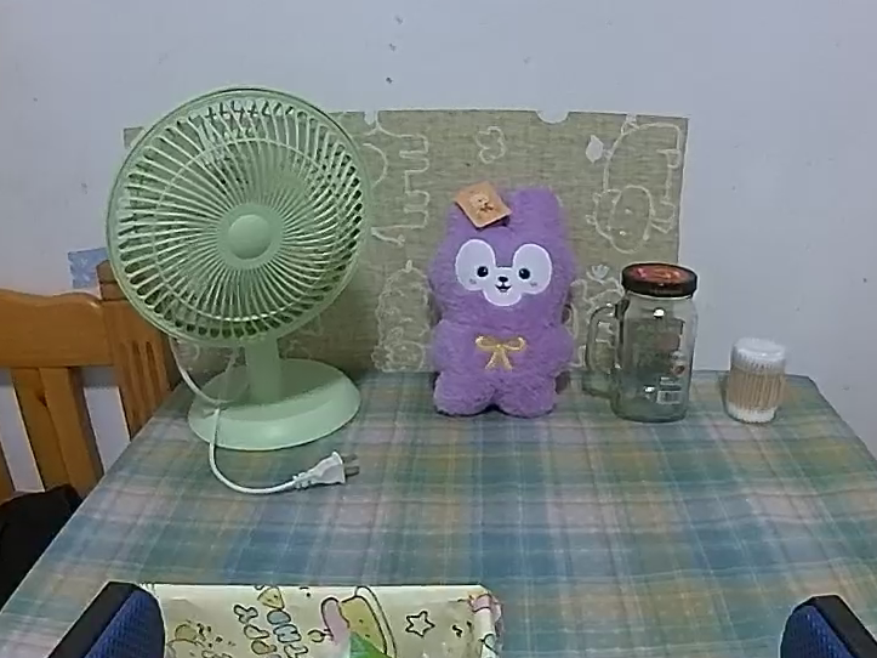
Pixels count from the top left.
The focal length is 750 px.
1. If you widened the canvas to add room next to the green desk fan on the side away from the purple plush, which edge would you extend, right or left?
left
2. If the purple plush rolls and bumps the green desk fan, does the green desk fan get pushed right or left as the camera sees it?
left
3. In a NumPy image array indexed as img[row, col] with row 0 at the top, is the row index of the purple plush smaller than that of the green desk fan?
no
